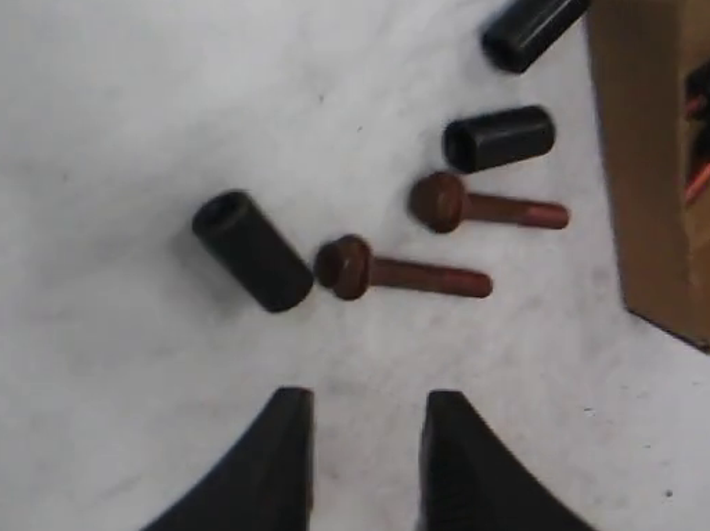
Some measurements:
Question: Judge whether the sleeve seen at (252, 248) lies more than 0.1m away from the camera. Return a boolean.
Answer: true

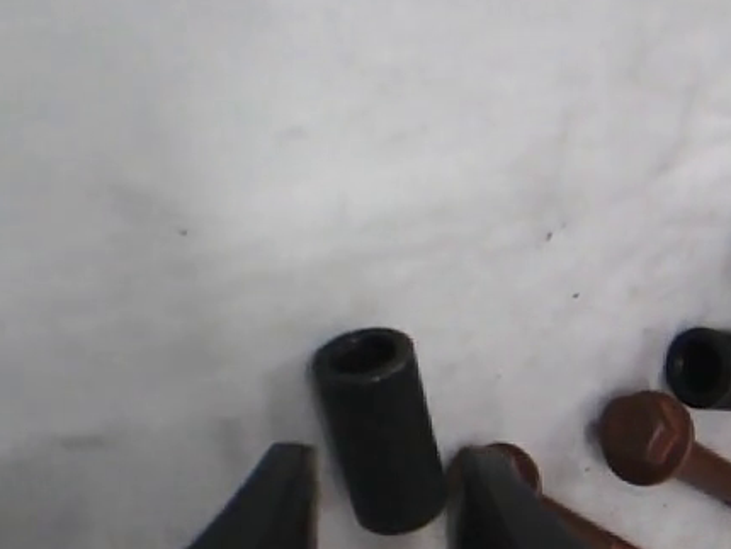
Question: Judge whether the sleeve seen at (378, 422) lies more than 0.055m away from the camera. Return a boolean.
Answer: true

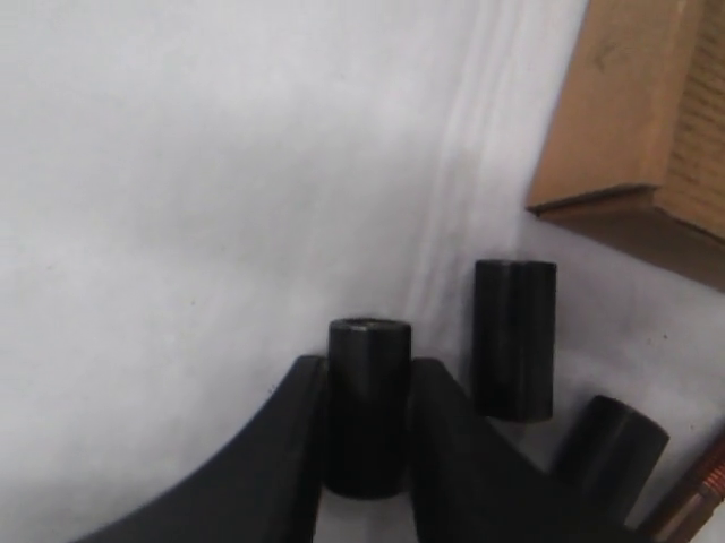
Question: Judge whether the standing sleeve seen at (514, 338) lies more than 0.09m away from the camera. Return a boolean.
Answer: true

